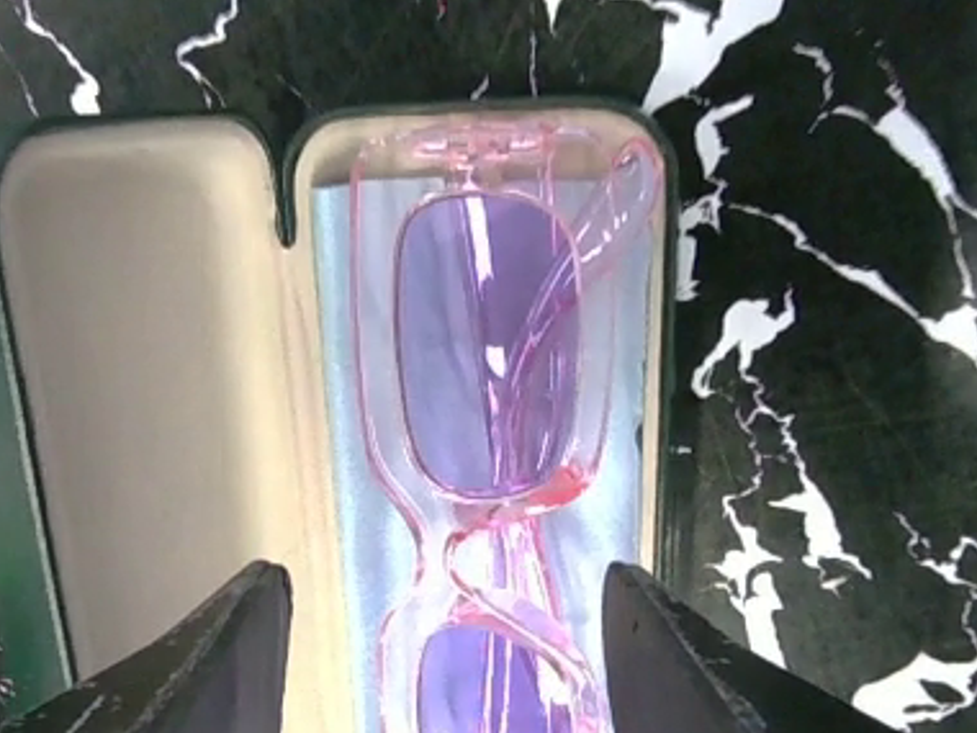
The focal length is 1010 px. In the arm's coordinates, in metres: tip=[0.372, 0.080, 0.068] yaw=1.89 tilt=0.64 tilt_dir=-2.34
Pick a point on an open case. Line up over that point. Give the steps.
Open case: pixel (127, 381)
Spot straight below the gripper: (533, 482)
Error right in the picture ≈ -0.053 m
Error up in the picture ≈ 0.028 m
Picture right, in the arm's axes = (cos(yaw), sin(yaw)) = (cos(1.89), sin(1.89)) = (-0.314, 0.949)
Picture up, in the arm's axes = (-sin(yaw), cos(yaw)) = (-0.949, -0.314)
Move = error right * picture right + error up * picture up = -0.053 * (-0.314, 0.949) + 0.028 * (-0.949, -0.314) = (-0.010, -0.059) m
New position = tip + move = (0.372, 0.080) + (-0.010, -0.059) = (0.362, 0.021) m
Distance to move = sqrt((-0.010)^2 + (-0.059)^2) = 0.060 m
Already lined up (within 0.02 m)? 0.060 >= 0.02, so no
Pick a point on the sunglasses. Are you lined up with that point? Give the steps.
Sunglasses: pixel (494, 561)
Spot straight below the gripper: (533, 482)
Error right in the picture ≈ -0.008 m
Error up in the picture ≈ -0.017 m
Picture right, in the arm's axes = (cos(yaw), sin(yaw)) = (cos(1.89), sin(1.89)) = (-0.314, 0.949)
Picture up, in the arm's axes = (-sin(yaw), cos(yaw)) = (-0.949, -0.314)
Move = error right * picture right + error up * picture up = -0.008 * (-0.314, 0.949) + (-0.017) * (-0.949, -0.314) = (0.019, -0.002) m
New position = tip + move = (0.372, 0.080) + (0.019, -0.002) = (0.391, 0.078) m
Distance to move = sqrt(0.019^2 + (-0.002)^2) = 0.019 m
Lined up (within 0.02 m)? 0.019 < 0.02, so yes
